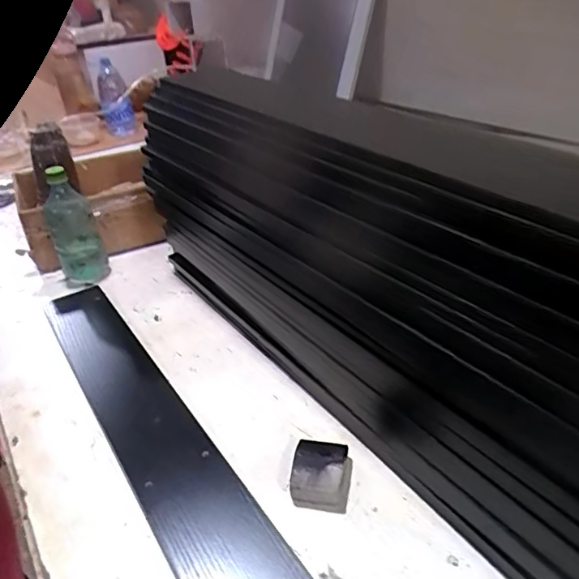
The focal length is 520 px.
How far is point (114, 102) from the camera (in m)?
1.685
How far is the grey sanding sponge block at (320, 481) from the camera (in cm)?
55.9
